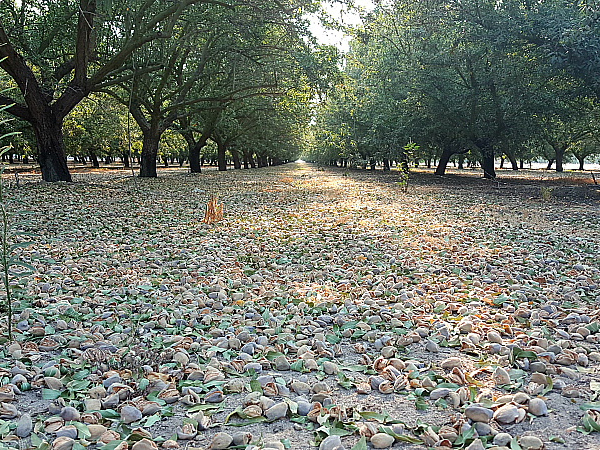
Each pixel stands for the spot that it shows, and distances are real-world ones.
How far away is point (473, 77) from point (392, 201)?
33.4 feet

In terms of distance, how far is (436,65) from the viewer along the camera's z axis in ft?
71.7

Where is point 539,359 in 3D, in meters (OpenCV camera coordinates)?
(1.76, 0.99, 3.45)

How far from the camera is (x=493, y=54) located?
60.2 ft

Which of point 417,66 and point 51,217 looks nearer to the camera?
point 51,217

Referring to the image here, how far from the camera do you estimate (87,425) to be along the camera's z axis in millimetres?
2563

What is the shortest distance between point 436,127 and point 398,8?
9914 mm

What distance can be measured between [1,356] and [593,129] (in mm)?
36271

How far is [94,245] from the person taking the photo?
7.40 metres

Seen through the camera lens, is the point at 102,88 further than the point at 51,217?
Yes

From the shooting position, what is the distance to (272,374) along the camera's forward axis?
3282 mm

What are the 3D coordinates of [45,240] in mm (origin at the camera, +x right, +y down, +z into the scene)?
(-4185, 254, 7657)

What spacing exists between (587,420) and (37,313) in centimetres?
441

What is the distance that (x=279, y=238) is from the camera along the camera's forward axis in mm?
8443

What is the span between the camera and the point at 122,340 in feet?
12.4

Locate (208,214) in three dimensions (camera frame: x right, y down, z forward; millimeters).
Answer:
(-1958, -226, 9988)

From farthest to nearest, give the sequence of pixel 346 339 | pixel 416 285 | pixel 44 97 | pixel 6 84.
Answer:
1. pixel 6 84
2. pixel 44 97
3. pixel 416 285
4. pixel 346 339

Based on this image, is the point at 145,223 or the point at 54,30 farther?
the point at 54,30

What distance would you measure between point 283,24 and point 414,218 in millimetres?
7875

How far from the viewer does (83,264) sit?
617 cm

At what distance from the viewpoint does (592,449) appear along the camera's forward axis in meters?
2.38

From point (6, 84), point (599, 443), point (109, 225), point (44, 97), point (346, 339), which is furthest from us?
point (6, 84)

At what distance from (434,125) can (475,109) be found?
253 centimetres
